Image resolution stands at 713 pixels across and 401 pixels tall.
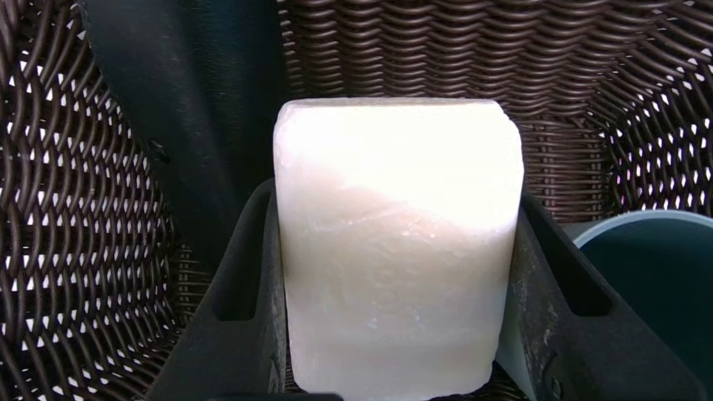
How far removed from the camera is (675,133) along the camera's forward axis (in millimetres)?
186

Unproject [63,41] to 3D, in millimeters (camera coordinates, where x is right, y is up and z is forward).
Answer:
(-112, 60, 160)

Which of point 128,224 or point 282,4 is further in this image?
point 128,224

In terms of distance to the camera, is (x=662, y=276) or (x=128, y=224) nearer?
(x=662, y=276)

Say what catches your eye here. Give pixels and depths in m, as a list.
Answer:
- white soap block (393, 249): 0.108 m
- black cloth roll (186, 99): 0.125 m

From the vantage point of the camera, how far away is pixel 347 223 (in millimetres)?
106

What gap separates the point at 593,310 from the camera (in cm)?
8.9

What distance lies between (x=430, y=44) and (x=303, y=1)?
57 mm

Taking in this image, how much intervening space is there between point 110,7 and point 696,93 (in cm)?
21.8

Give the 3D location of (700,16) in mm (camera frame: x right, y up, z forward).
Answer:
(130, 69, 156)

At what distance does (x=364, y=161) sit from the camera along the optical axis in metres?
0.102

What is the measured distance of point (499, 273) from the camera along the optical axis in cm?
11.3

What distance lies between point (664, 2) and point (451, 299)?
14.0 cm

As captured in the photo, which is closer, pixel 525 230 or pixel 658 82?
pixel 525 230

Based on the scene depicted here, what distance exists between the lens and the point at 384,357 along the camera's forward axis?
118mm

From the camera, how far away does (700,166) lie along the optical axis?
17.5 cm

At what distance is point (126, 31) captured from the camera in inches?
4.46

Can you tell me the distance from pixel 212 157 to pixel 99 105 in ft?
0.258
